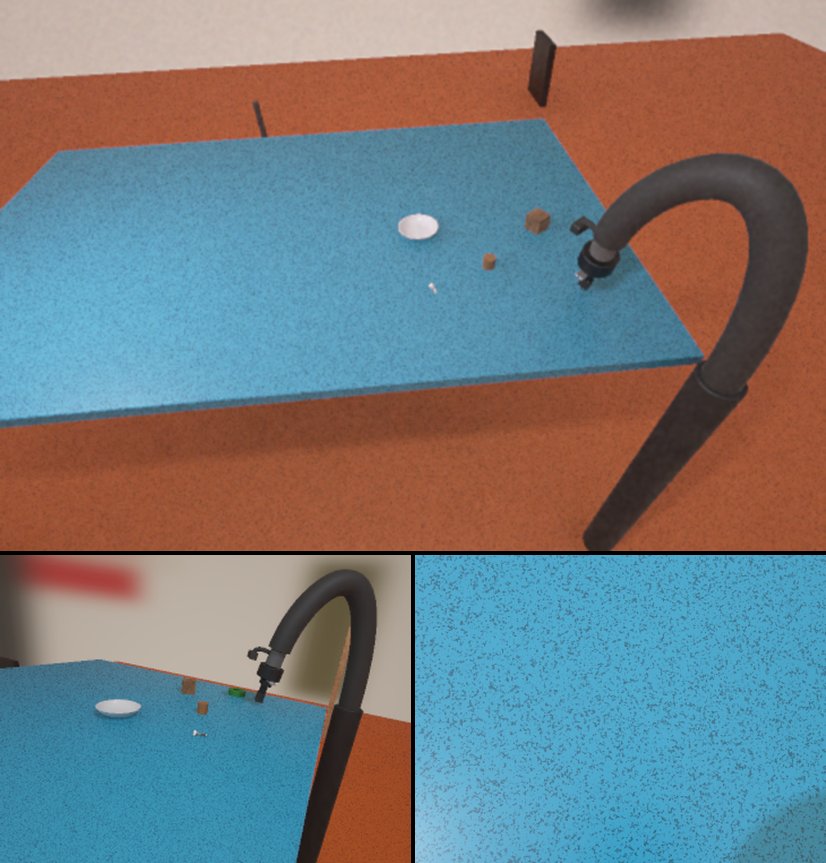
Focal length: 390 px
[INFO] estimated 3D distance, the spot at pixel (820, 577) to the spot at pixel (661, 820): 12.1 cm
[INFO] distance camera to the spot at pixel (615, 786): 14.4 cm
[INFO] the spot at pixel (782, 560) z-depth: 16.0 cm
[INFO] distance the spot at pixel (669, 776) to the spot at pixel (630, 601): 7.1 cm
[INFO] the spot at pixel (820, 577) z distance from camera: 15.8 cm
